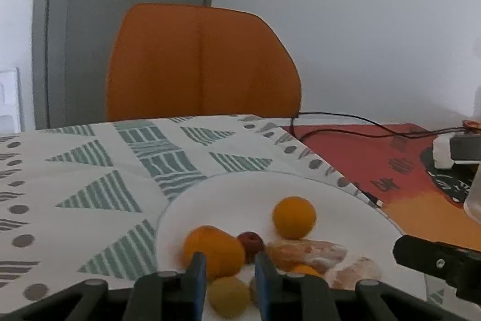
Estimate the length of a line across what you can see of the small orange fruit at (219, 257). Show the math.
Real size ≈ 4.2 cm
Edges: (185, 240), (240, 268)
Apparent size = √((240 − 185)² + (268 − 240)²) = 62 px
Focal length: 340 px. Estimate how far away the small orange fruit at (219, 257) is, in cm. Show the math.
Distance from the camera = focal length × real size ÷ apparent size = 340 × 4.2 ÷ 62 = 23.0 cm
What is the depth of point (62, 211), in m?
0.27
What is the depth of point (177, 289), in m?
0.10
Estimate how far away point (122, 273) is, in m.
0.23
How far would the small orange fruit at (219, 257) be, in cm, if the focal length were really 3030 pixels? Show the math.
Distance from the camera = focal length × real size ÷ apparent size = 3030 × 4.2 ÷ 62 = 205.3 cm
